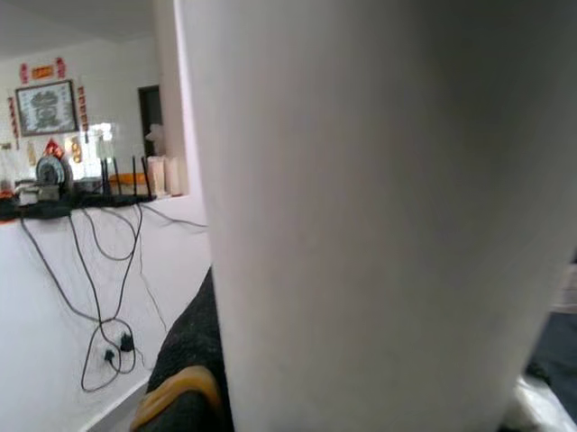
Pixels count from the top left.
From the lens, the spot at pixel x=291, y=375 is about 5.8 centimetres away.
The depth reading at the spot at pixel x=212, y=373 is 6.1 centimetres.
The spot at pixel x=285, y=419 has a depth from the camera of 6.4 centimetres.
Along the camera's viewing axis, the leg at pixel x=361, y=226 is 5.2 centimetres out.
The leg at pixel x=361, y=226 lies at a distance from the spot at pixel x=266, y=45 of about 2.8 centimetres.
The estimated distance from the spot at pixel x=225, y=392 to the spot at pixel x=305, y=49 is 5.6 centimetres.
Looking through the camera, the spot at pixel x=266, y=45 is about 4.9 centimetres away.
